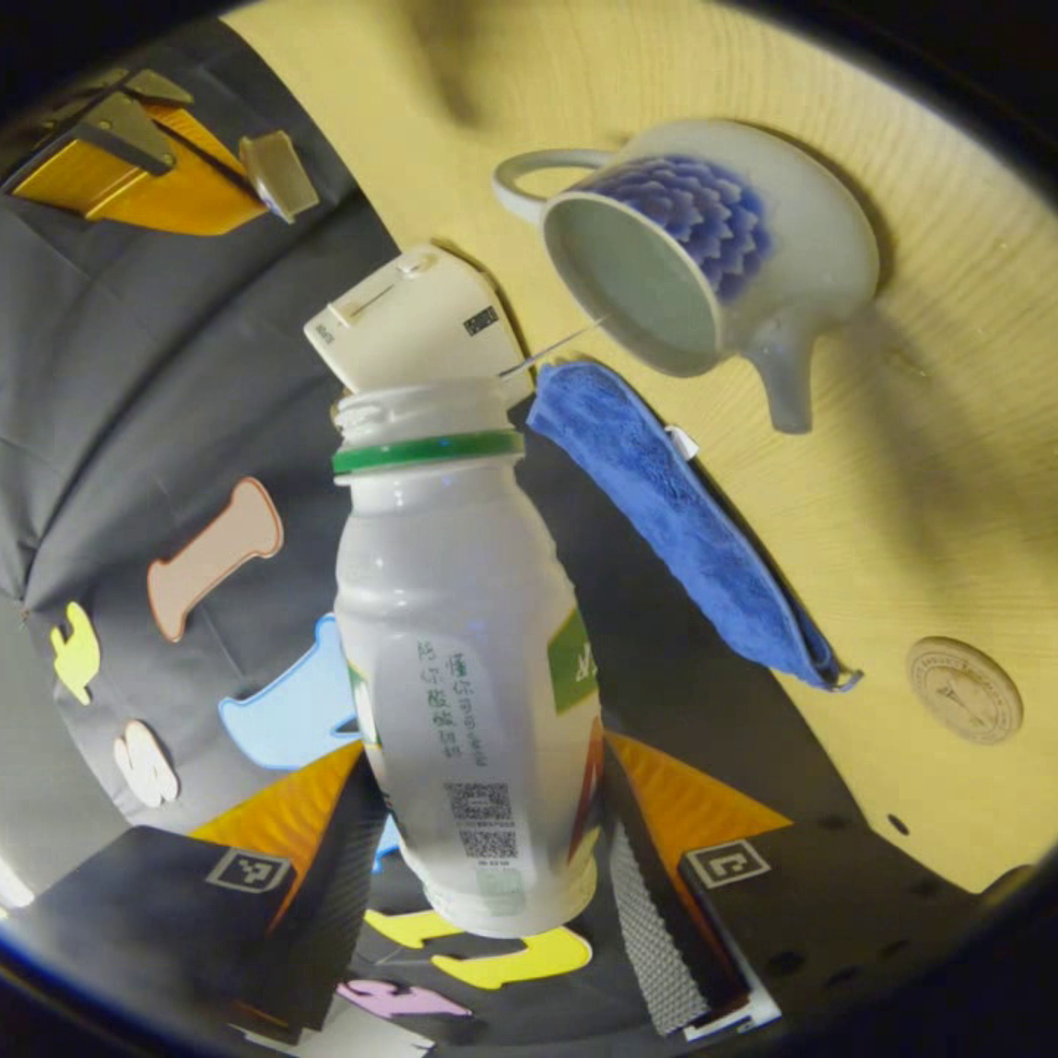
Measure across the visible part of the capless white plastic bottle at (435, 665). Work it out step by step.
Physical size ≈ 4.9 cm
Endpoints: (353, 683), (585, 634)
Size in the image = √((585 - 353)² + (683 - 634)²) = 237 px
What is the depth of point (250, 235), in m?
0.61
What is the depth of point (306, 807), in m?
0.09
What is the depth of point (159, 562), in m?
0.69
